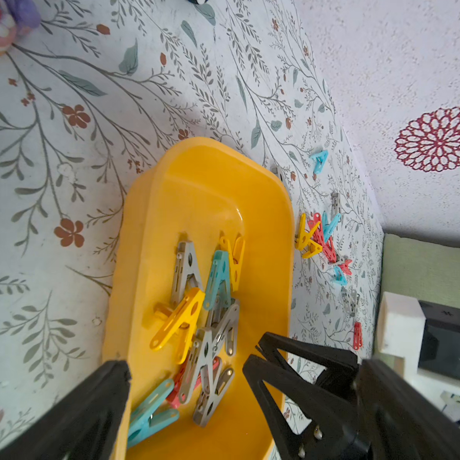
Q: Which way, and how far, should the hand shift sideways to be centered on the yellow clothespin located at column 184, row 315?
1: 5.3 cm right
2: 5.3 cm left
A: 2
Q: Project the fingertip-to-yellow clothespin located at column 184, row 315 vector onto the approach axis: how long is it?
1: 18.7 cm
2: 9.7 cm
A: 2
